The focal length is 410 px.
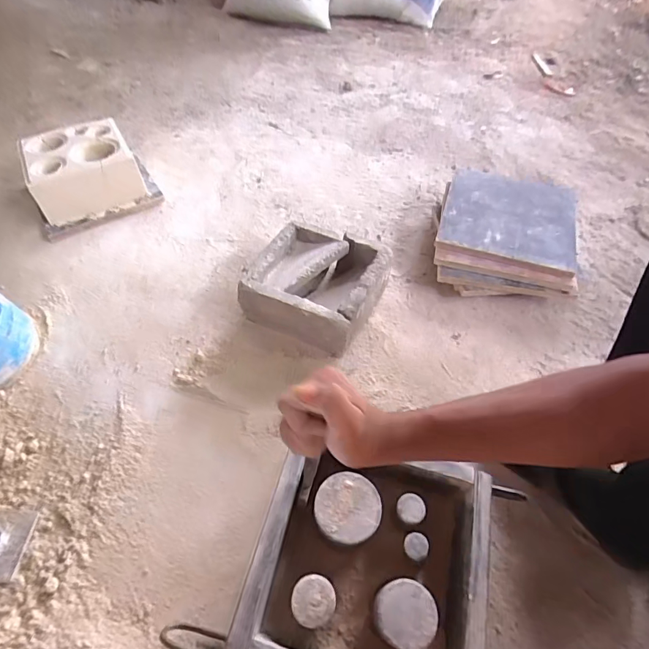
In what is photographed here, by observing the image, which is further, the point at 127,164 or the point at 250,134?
the point at 250,134

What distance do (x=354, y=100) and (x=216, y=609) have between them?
4.110ft

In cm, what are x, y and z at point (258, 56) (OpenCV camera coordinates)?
(-21.2, -85.7, 132.2)

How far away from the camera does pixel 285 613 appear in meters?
0.460

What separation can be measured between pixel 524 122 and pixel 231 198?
934 mm

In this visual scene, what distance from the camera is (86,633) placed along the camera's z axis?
477 mm

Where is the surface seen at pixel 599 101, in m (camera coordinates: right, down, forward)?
(0.940, -0.762, 1.414)

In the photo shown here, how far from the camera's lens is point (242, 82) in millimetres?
1224

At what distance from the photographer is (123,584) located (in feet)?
1.694

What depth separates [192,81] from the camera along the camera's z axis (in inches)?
47.59

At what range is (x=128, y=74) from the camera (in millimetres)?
1237

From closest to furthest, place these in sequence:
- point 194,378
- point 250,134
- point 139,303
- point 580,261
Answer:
point 194,378 < point 139,303 < point 580,261 < point 250,134

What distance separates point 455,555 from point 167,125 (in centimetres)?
113.4

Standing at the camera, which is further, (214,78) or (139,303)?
(214,78)

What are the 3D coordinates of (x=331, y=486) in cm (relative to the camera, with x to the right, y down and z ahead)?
(0.8, 18.6, 47.5)

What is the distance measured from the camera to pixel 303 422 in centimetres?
33.2

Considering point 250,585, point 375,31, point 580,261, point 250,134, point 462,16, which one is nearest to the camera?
point 250,585

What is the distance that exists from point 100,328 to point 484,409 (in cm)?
64.7

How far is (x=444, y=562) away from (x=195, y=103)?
1210 mm

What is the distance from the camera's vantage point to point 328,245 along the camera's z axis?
742mm

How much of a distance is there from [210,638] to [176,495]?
185 mm

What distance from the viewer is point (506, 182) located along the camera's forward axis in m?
0.904
